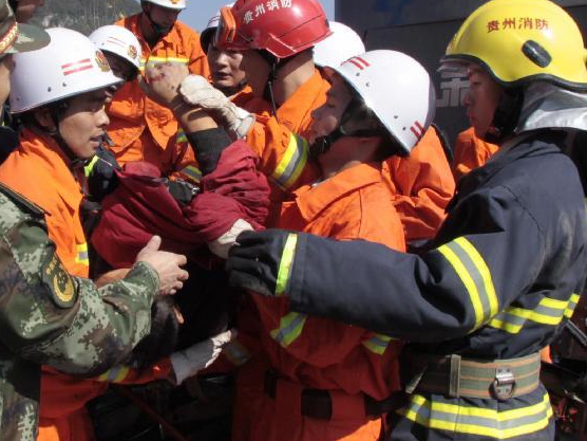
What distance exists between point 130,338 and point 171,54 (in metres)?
5.14

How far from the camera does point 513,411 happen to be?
2375 millimetres

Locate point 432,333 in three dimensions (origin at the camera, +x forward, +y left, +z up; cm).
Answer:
(209, -36, -30)

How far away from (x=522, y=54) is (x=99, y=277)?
58.3 inches

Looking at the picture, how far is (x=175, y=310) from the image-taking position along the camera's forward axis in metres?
2.45

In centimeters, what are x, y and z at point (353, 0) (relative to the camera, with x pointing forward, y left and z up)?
(482, -37, 136)

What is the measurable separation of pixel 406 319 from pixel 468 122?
259cm

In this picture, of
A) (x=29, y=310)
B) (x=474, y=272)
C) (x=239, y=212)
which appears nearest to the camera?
(x=29, y=310)

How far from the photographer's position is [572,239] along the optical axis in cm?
227

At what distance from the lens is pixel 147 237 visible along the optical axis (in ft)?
7.78

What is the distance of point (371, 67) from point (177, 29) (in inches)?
183

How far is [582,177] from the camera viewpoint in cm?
397

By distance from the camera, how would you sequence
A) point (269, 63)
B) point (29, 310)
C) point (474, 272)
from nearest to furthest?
point (29, 310) → point (474, 272) → point (269, 63)

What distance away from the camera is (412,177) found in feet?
11.7

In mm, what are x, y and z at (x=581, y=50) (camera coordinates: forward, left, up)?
(2456, -880, 523)

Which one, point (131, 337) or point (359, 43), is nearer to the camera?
point (131, 337)

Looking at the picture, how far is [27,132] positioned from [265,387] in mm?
1179

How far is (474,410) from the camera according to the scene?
92.1 inches

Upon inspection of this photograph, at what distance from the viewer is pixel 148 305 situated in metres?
2.07

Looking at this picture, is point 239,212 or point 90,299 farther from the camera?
point 239,212

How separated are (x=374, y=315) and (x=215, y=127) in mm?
861

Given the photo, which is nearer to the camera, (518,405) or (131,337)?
(131,337)

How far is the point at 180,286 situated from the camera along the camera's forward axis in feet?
7.54
